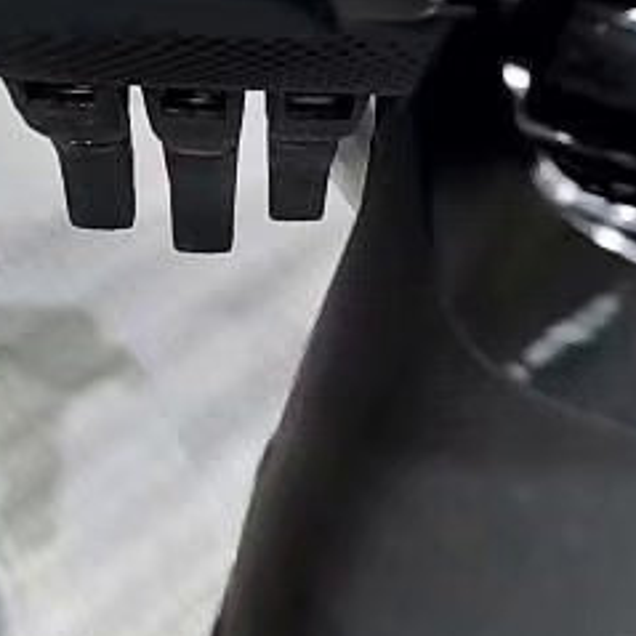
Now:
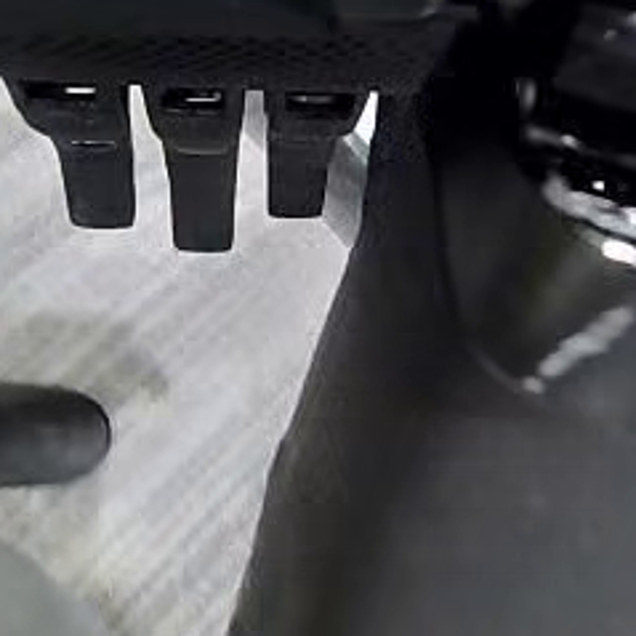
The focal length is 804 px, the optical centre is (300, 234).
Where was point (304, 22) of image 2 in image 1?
on the gripper
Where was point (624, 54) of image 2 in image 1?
on the gripper
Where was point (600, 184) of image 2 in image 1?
on the gripper
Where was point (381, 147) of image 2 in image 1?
on the gripper
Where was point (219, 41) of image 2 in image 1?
on the gripper
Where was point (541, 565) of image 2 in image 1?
on the gripper
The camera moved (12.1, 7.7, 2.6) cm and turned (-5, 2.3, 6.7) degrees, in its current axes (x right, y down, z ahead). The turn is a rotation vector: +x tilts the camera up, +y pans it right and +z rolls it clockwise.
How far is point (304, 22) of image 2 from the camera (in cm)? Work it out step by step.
In image 1: it moves with the camera, so can't triangulate
Depth by eye ~ 6.7 cm
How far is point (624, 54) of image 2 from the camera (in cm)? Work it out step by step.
In image 1: it moves with the camera, so can't triangulate
Depth by eye ~ 6.0 cm
